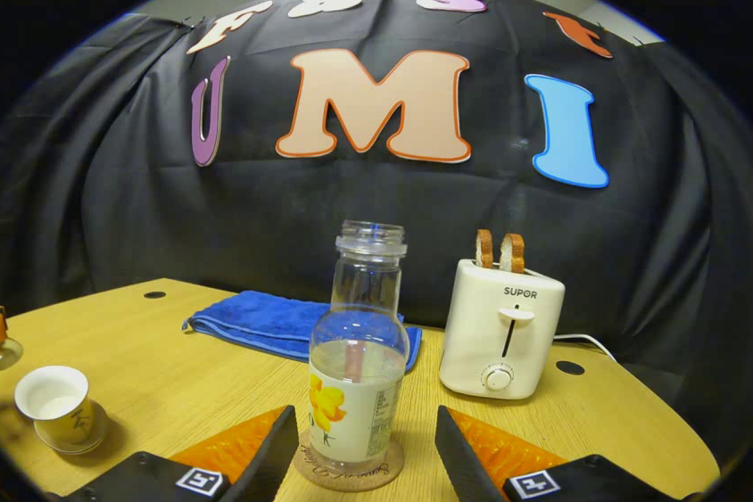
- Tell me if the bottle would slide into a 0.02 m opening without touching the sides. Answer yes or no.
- no
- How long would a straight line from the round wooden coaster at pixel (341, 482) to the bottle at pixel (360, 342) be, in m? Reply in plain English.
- A string stretched from the round wooden coaster at pixel (341, 482) to the bottle at pixel (360, 342) would measure 0.11 m.
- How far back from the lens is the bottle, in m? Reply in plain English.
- The bottle lies at roughly 0.13 m from the camera.
